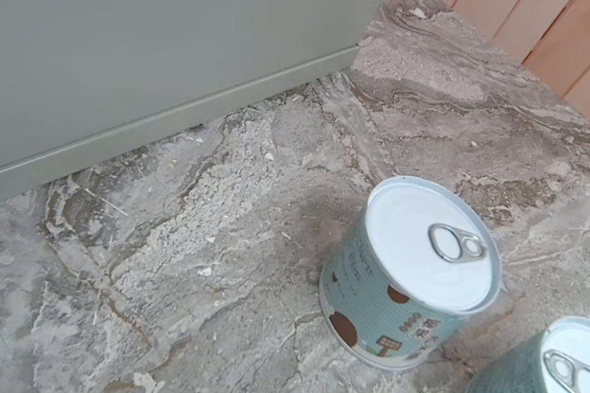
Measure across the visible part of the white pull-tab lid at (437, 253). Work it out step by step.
Physical span ≈ 7.3 cm
Opposite edges: (389, 178), (473, 308)
Span in pixels = √((473 − 389)² + (308 − 178)²) = 155 px
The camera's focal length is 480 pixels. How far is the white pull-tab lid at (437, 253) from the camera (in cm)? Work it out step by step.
Depth = focal length × physical span / span in pixels = 480 × 7.3 / 155 = 22.6 cm
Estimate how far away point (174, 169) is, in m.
0.28
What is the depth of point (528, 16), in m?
0.61
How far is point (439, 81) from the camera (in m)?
0.47
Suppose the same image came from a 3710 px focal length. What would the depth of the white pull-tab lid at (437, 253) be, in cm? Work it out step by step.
Depth = focal length × physical span / span in pixels = 3710 × 7.3 / 155 = 174.7 cm
